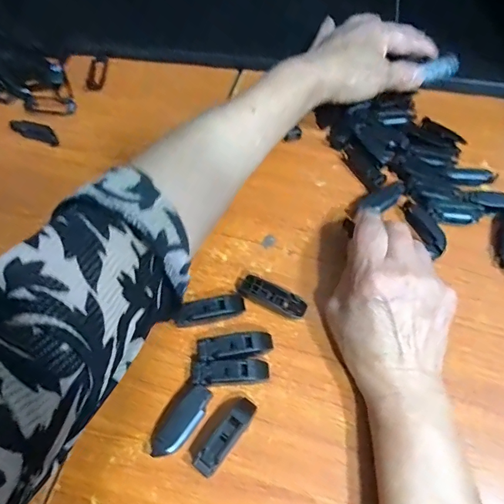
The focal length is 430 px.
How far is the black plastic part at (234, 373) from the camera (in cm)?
31.7
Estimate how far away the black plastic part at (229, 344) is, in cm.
32.4
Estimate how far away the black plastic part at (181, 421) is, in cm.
30.2
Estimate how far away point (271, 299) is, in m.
0.336
